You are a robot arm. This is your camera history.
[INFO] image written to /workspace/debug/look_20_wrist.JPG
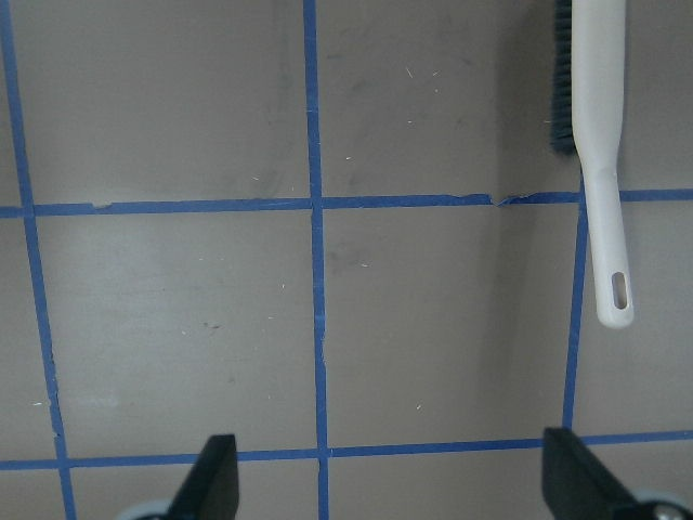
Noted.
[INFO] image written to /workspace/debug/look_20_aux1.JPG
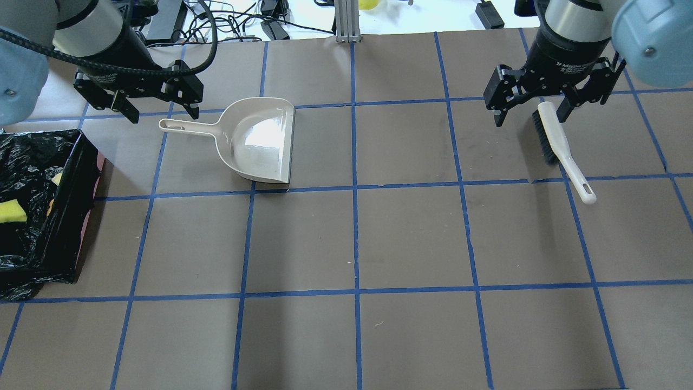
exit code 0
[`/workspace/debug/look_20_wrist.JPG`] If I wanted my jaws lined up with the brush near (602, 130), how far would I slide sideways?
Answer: 17.5 cm right.
